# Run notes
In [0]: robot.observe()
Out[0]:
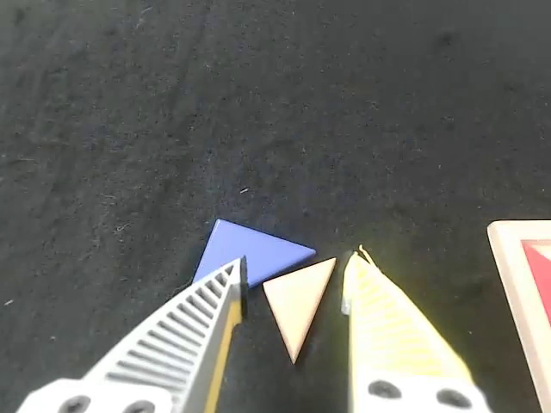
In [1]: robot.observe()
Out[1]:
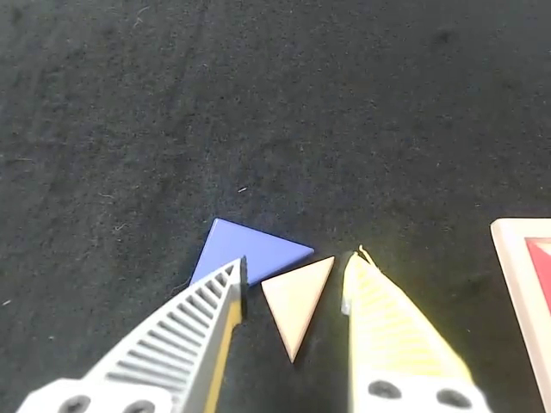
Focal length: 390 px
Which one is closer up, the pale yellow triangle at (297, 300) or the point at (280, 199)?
The pale yellow triangle at (297, 300).
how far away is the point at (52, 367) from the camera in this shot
15.3cm.
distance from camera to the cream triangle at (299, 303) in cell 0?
16.6cm.
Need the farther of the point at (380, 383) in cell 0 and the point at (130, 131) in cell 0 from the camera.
The point at (130, 131) in cell 0.
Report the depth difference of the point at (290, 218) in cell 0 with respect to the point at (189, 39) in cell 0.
-5.8cm.
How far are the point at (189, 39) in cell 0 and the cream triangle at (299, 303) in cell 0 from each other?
17.6cm.
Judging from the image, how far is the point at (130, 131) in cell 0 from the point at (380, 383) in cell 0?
17.7cm.
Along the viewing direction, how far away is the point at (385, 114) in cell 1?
22.2cm.
